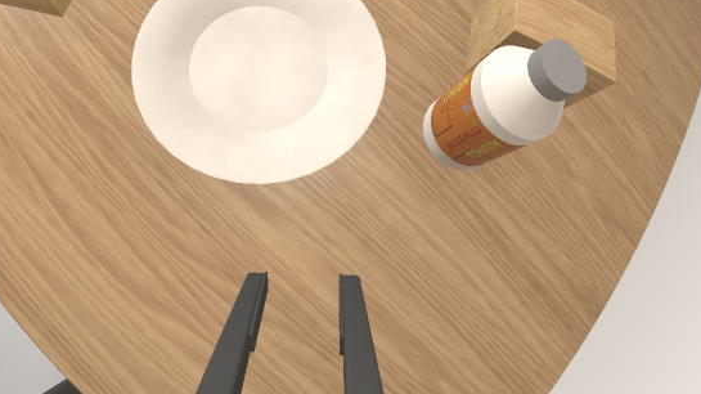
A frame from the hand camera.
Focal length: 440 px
lateral correction for the block at (540, 21) (centimeters)	right by 15
tool-frame move to the bottle at (503, 103) (centimeters)	right by 10 / up by 6 / forward by 8
the plate at (259, 68) gripper-relative location (centimeters)	left by 4 / up by 6 / forward by 16
Image-frame vertical shift to point the fingers at the block at (540, 21)	up
